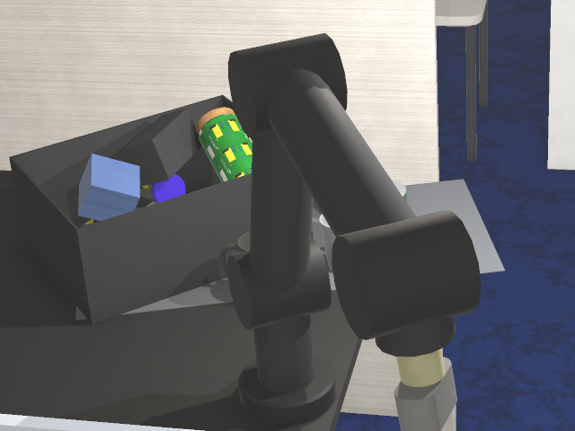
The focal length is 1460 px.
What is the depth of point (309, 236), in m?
1.90
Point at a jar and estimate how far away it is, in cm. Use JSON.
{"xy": [225, 144], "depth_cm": 242.3}
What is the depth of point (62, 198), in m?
2.50
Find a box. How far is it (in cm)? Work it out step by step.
Location: (108, 189)
Edge pixels: (102, 220), (117, 160)
Span in pixels = √((117 − 102)² + (220 − 160)²) = 62 px
True span ≈ 10.1 cm
Depth = focal length × true span ÷ span in pixels = 1460 × 10.1 ÷ 62 = 237.8 cm
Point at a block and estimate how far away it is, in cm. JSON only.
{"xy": [164, 146], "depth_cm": 238.8}
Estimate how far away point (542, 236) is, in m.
3.94
